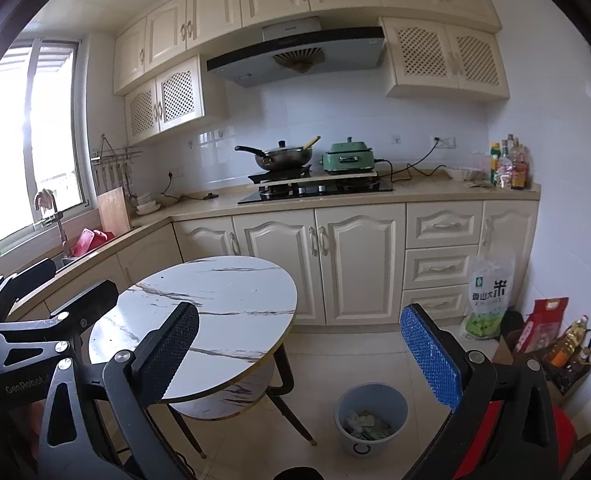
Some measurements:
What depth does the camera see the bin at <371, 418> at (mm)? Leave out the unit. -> 696
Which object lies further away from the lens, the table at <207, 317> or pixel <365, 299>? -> pixel <365, 299>
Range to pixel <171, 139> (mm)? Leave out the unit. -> 1654
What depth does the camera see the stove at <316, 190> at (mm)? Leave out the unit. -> 1128
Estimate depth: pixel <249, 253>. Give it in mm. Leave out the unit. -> 1202
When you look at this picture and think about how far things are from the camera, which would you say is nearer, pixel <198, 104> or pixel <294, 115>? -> pixel <198, 104>
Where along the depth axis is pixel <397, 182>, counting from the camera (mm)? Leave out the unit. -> 1208
